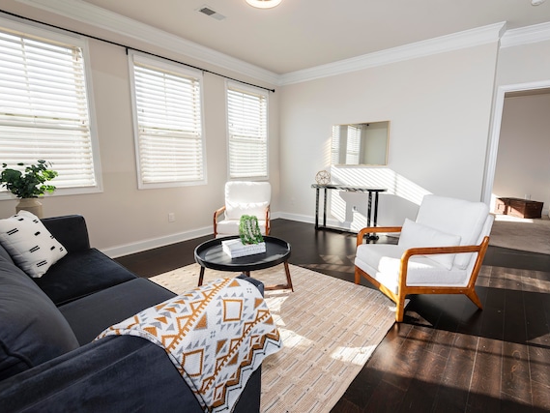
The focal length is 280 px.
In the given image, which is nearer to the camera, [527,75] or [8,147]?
[8,147]

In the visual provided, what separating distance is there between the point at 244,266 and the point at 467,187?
3.34m

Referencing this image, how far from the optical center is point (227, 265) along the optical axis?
2146mm

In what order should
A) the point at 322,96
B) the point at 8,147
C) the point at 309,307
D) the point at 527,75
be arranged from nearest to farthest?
the point at 309,307 → the point at 8,147 → the point at 527,75 → the point at 322,96

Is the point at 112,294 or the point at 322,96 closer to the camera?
the point at 112,294

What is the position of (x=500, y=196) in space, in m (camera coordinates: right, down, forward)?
(5.45, -0.23, 6.54)

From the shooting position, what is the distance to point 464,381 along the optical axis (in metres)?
1.53

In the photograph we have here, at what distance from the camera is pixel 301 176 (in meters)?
5.45

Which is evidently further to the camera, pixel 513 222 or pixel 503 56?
pixel 513 222

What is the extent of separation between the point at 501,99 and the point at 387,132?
1.46 meters

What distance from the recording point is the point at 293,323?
210 centimetres

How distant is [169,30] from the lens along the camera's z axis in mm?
3594

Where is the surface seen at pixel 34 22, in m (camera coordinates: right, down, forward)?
(-2.33, -1.78, 2.80)

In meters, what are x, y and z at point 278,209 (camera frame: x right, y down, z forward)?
(0.09, 0.06, 5.88)

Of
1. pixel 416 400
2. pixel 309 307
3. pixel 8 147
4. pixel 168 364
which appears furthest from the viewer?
pixel 8 147

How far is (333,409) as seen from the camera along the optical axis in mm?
1382

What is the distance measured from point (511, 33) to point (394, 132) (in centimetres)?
175

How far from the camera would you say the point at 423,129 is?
3961 mm

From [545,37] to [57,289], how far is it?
5.45 metres

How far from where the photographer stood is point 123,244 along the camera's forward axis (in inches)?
143

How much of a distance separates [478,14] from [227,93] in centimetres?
344

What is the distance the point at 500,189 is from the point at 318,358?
7.20 m

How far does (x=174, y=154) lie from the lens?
4041 millimetres
